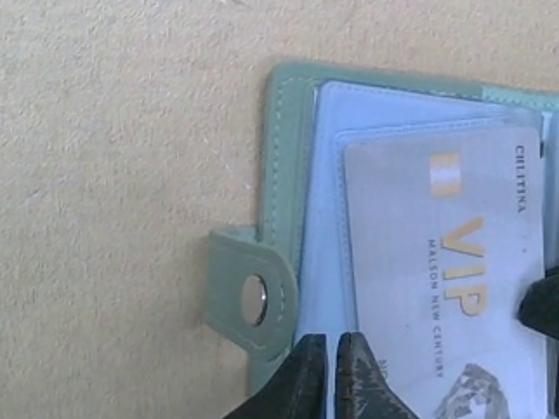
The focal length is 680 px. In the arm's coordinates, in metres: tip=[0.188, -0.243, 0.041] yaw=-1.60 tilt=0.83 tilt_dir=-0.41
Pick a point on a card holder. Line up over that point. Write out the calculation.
Card holder: at (282, 272)
Going straight down, the gripper lands at: (301, 329)
Error right in the image ≈ -0.011 m
Error up in the image ≈ 0.018 m
Image right, in the arm's axes = (cos(yaw), sin(yaw)) = (cos(-1.60), sin(-1.60)) = (-0.029, -1.000)
Image up, in the arm's axes = (-sin(yaw), cos(yaw)) = (1.000, -0.029)
Move = error right × image right + error up × image up = -0.011 × (-0.029, -1.000) + 0.018 × (1.000, -0.029) = (0.018, 0.010) m
New position = tip + move = (0.188, -0.243) + (0.018, 0.010) = (0.206, -0.233) m
Distance to move = √(0.018² + 0.010²) = 0.021 m
Lined up before the move (within 0.02 m)? 0.021 ≥ 0.02, so no
